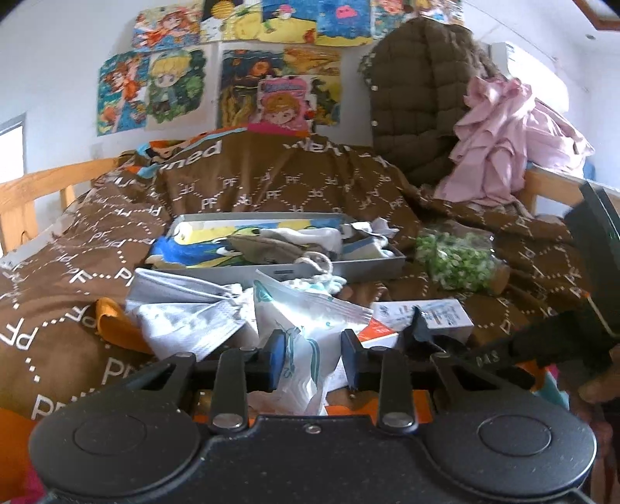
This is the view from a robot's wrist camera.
- Which one's further back, the coat at pixel <422, 101> or point <536, 177>?
Options: the coat at pixel <422, 101> | point <536, 177>
- the coat at pixel <422, 101>
- Using depth, how far is the coat at pixel <422, 101> from the grey shallow box at pixel <349, 268>?
Options: 366 mm | 748 mm
- 748 mm
- From the camera's point of view, is the grey shallow box at pixel <349, 268> more than 900 mm away?
Options: Yes | No
- No
